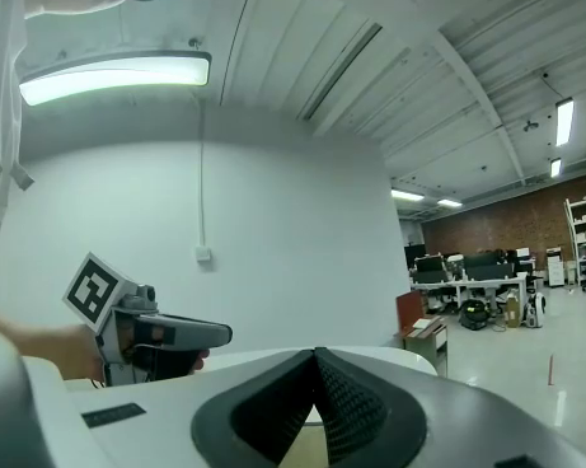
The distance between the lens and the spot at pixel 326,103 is 170.7 centimetres.
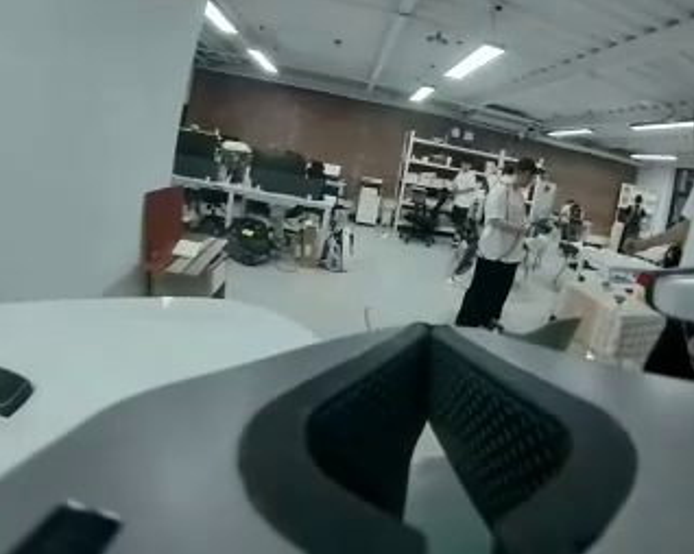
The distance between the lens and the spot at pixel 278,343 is 64.7 centimetres.
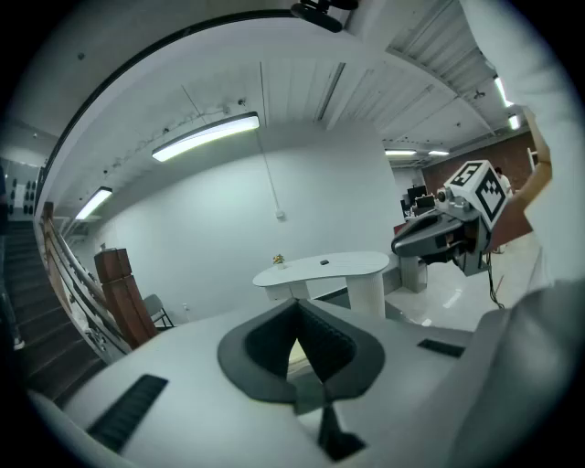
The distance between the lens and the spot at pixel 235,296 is 176.7 centimetres.
